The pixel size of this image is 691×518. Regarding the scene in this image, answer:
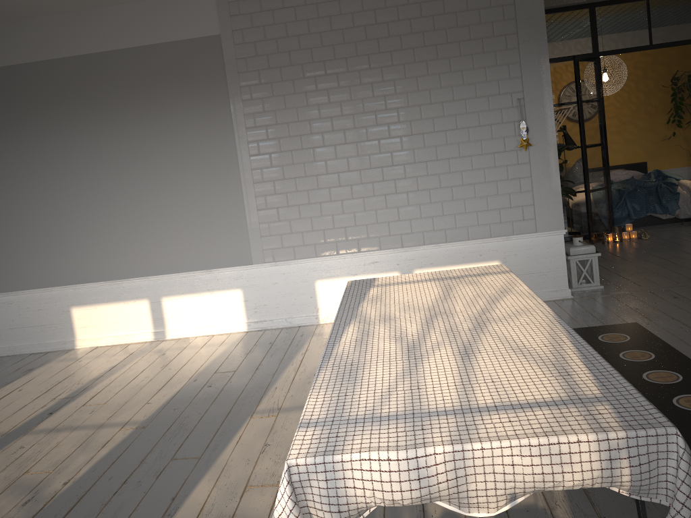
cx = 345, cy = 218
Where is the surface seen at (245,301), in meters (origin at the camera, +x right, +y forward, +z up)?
(-0.90, 5.39, -0.75)

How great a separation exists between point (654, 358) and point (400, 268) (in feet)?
9.63

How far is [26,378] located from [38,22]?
306 centimetres

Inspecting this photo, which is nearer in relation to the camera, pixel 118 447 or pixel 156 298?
pixel 118 447

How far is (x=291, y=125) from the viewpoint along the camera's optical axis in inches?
203

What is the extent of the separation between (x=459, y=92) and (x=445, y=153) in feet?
1.72

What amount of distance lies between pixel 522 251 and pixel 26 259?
4.49m

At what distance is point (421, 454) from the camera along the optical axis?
4.06ft

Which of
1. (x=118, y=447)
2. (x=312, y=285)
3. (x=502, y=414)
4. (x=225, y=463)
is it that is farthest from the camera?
(x=312, y=285)

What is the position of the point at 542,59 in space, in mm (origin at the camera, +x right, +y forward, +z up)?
(1631, 4950, 1315)

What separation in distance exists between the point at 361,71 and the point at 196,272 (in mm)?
2296

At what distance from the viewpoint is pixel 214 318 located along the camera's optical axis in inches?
214

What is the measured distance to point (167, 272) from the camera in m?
5.42

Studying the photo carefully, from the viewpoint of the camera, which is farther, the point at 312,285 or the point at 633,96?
the point at 633,96

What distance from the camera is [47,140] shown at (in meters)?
5.38

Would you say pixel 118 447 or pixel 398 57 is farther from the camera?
pixel 398 57

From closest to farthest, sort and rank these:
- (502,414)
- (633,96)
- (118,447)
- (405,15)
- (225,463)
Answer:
1. (502,414)
2. (225,463)
3. (118,447)
4. (405,15)
5. (633,96)

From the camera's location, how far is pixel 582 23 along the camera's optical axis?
24.8ft

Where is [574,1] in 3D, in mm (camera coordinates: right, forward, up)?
(2815, 7337, 2662)

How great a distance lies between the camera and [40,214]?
215 inches

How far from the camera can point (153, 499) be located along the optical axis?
8.83ft

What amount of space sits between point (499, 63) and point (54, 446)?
13.9ft

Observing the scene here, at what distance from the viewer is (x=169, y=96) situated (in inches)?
207
